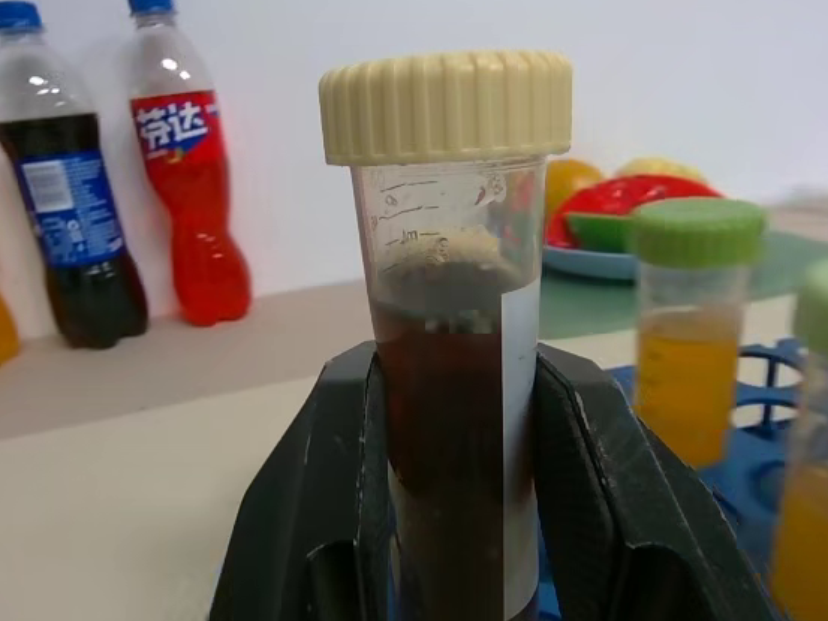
### For someone looking through this camera's viewfinder, is the green cap located at <689, 234> on their right or left?
Options: left | right
right

### Is it wrong to say that the green cap located at <689, 234> sits left of the cream cap located at <479, 103> from the camera's point of view?
Options: no | yes
yes

### If pixel size alone were used to judge real size, would that method underestimate or overestimate the green cap located at <689, 234> relative to the cream cap located at <479, 103>?
Options: underestimate | overestimate
underestimate

